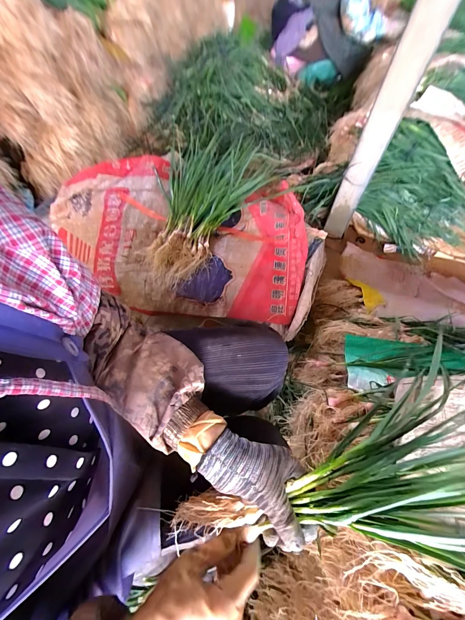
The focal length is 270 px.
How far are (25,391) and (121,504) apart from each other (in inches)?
10.52

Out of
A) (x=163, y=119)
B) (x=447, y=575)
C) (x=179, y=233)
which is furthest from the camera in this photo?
(x=163, y=119)

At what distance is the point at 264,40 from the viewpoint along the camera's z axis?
1.795m

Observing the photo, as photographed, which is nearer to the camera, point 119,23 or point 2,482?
point 2,482

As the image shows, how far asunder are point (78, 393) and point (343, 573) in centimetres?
38.2

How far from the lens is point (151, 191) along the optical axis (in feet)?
2.715

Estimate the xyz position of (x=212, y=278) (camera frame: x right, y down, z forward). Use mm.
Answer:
(-55, -88, 746)

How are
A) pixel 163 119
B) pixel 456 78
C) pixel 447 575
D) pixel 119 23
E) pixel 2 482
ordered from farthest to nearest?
pixel 163 119
pixel 119 23
pixel 456 78
pixel 447 575
pixel 2 482

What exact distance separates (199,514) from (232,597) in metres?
0.077

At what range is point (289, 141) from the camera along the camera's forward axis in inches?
55.27

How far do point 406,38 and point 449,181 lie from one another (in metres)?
0.492

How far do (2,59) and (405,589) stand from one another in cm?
152.9

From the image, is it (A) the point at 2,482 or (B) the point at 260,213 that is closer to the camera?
(A) the point at 2,482

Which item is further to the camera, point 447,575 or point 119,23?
point 119,23

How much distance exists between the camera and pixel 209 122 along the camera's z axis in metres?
1.257

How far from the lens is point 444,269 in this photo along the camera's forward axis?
3.331 feet

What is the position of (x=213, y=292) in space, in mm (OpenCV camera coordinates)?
(-53, -50, 751)

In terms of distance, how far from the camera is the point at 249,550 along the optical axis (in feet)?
0.974

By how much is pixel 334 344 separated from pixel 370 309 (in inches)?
6.51

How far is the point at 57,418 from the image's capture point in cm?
21.8

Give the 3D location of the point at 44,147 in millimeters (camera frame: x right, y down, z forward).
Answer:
(-737, -636, 1049)

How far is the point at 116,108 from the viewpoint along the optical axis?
125.3 cm

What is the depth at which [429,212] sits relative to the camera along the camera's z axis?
0.922 metres
